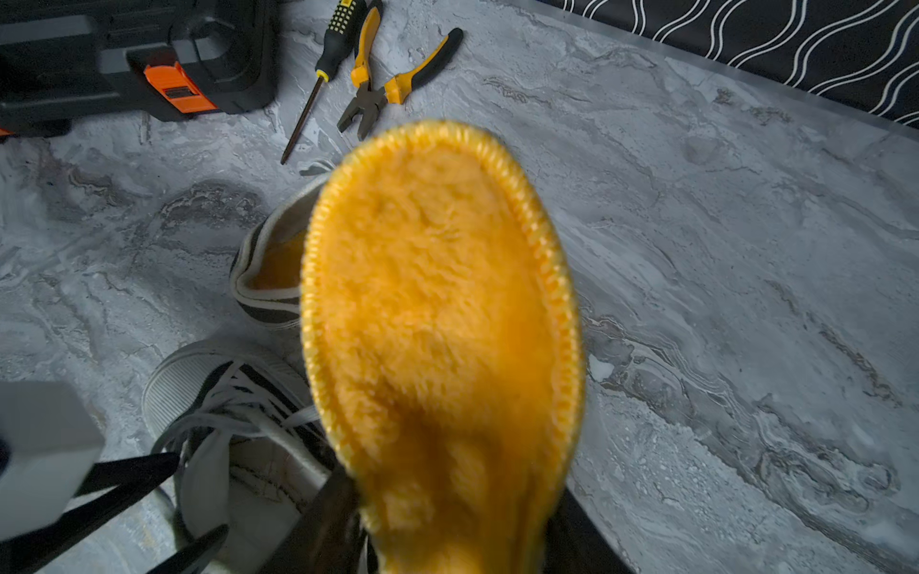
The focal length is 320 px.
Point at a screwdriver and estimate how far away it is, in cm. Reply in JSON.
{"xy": [346, 20], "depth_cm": 33.6}
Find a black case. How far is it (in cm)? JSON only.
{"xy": [78, 50], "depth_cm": 29.5}
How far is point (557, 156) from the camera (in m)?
0.317
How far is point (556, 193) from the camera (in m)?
0.309
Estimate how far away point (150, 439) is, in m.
0.275
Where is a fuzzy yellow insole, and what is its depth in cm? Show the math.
Pixel: (442, 339)
Edge pixels: (306, 365), (579, 337)
Apparent size = √((579 - 306)² + (365 - 337)²) = 274 px
Real size ≈ 6.2 cm
Distance from the camera = focal length · real size / apparent size = 320 · 6.2 / 274 = 7.2 cm
